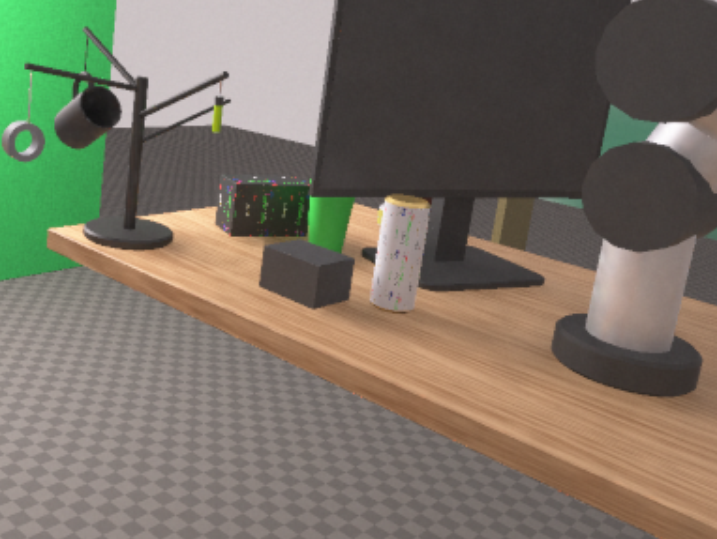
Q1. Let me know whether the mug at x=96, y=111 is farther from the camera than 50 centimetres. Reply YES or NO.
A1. YES

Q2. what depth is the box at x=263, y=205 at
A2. The estimated depth of the box at x=263, y=205 from the camera is 120.7 centimetres.

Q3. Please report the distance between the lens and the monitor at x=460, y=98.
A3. The camera's distance to the monitor at x=460, y=98 comes out to 111.6 centimetres.

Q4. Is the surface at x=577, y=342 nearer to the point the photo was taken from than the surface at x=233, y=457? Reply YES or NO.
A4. YES

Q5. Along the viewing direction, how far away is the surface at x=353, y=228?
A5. Looking through the camera, the surface at x=353, y=228 is about 136.3 centimetres away.

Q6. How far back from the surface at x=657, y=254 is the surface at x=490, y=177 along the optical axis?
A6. With the surface at x=657, y=254 set to zero depth, the surface at x=490, y=177 sits at 33.0 centimetres.

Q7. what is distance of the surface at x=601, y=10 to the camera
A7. The camera's distance to the surface at x=601, y=10 comes out to 120.9 centimetres.

